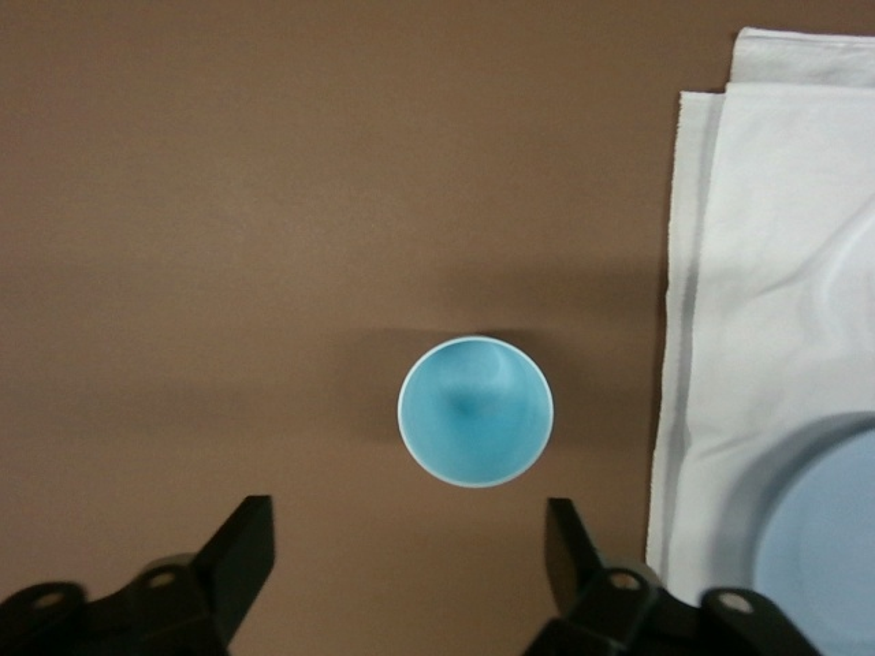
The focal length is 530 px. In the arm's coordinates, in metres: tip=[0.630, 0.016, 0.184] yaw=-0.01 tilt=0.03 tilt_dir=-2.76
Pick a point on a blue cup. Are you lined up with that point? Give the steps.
Blue cup: at (477, 410)
Spot straight below the gripper: (432, 414)
Gap right in the picture ~ 0.028 m
Gap up in the picture ~ -0.004 m
Picture right, in the arm's axes = (cos(yaw), sin(yaw)) = (cos(-0.01), sin(-0.01)) = (1.000, -0.010)
Picture up, in the arm's axes = (-sin(yaw), cos(yaw)) = (0.010, 1.000)
Move = gap right * picture right + gap up * picture up = 0.028 * (1.000, -0.010) + (-0.004) * (0.010, 1.000) = (0.028, -0.004) m
Target = tip + move = (0.630, 0.016) + (0.028, -0.004) = (0.658, 0.012) m
Distance to move = sqrt(0.028**2 + (-0.004)**2) = 0.028 m
Lined up (within 0.02 m)? 0.028 >= 0.02, so no
